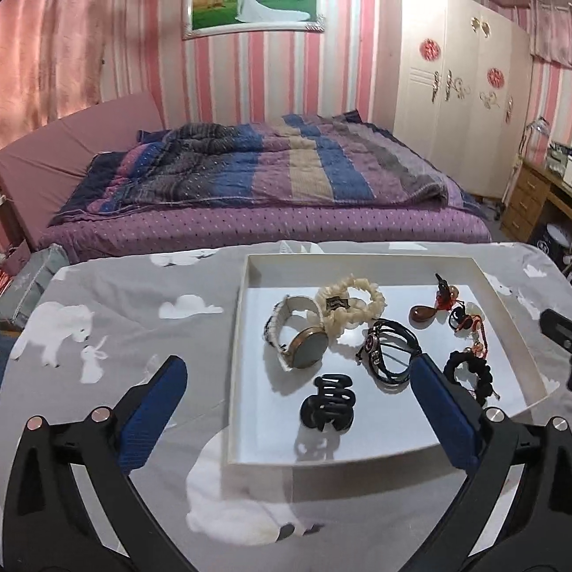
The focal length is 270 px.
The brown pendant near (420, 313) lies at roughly 30.1 centimetres from the camera.
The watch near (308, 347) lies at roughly 24.2 centimetres from the camera.
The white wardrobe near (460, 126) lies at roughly 189.7 centimetres from the camera.
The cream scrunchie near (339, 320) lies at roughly 27.5 centimetres from the camera.
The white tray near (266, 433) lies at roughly 20.9 centimetres from the camera.
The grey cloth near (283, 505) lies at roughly 16.2 centimetres from the camera.
